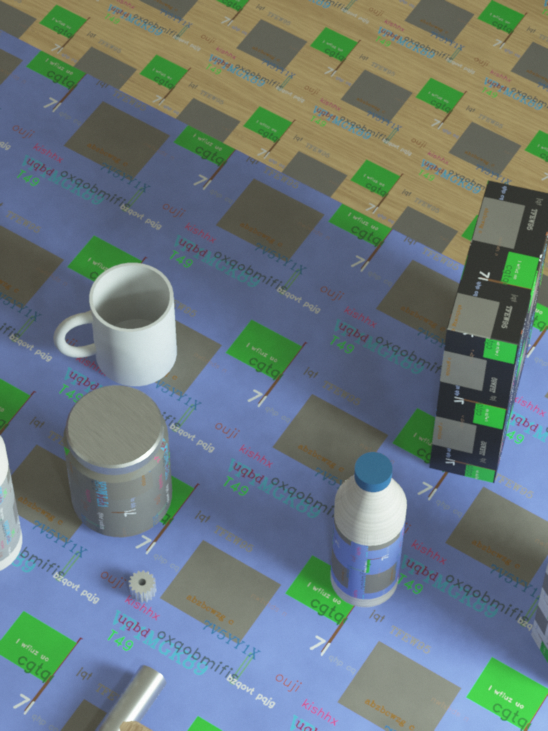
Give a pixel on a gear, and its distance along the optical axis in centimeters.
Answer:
(142,586), 187.0 centimeters

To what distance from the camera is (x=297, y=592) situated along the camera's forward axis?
1.886 meters

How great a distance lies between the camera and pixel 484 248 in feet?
5.944

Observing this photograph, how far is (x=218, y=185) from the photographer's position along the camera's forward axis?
6.981 ft

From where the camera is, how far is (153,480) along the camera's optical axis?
72.97 inches

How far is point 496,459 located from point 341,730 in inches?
10.94

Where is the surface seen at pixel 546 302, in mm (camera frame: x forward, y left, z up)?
(2996, -373, 87)

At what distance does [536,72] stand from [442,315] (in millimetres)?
1258

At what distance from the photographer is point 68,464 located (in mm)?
1850

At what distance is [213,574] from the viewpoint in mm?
1896

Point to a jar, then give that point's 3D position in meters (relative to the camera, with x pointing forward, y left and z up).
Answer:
[118, 461], at (1.817, 0.130, -0.080)

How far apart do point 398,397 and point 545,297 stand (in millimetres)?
1046

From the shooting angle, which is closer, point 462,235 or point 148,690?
point 148,690

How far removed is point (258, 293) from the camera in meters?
2.058

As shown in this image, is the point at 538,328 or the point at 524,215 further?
the point at 538,328

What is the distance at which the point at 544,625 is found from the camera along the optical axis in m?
1.821

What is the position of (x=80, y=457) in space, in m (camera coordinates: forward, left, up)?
(1.822, 0.161, -0.077)

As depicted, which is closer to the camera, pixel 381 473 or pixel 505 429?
pixel 381 473

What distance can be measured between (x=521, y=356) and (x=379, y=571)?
0.763ft
